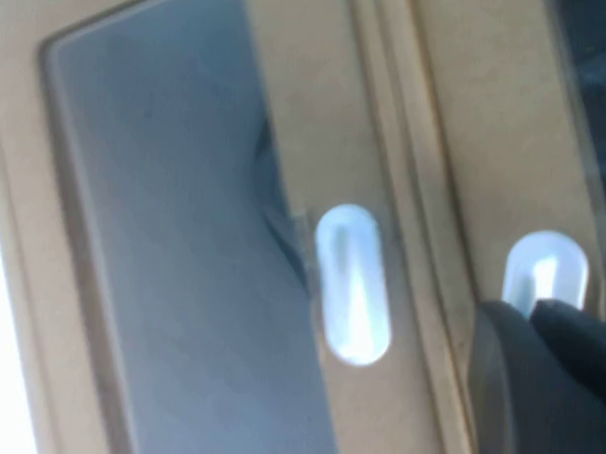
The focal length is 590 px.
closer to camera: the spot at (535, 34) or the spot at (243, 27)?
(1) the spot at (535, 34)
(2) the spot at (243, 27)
1
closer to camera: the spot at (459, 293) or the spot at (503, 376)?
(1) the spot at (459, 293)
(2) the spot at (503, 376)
2
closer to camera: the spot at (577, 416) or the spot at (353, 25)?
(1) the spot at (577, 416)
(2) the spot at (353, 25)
1
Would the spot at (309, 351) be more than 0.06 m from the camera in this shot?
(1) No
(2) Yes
2
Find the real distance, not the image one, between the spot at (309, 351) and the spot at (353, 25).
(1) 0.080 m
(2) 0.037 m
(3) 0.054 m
1
